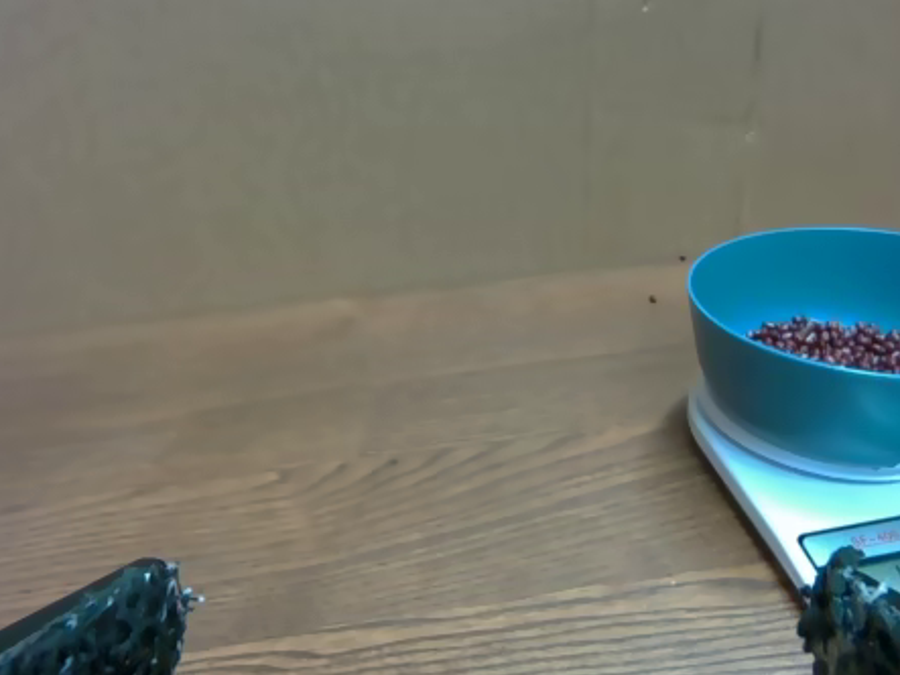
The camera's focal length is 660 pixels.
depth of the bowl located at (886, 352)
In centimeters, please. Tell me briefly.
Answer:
Around 36.6 cm.
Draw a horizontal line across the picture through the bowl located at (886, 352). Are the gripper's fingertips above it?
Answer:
No.
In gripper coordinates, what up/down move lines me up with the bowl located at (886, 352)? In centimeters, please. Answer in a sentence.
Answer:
The gripper's vertical error to the bowl located at (886, 352), expressed in its own frame, is 8.3 cm down.
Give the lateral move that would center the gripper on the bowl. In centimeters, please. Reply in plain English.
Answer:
21.3 cm to the right to line up with the bowl.
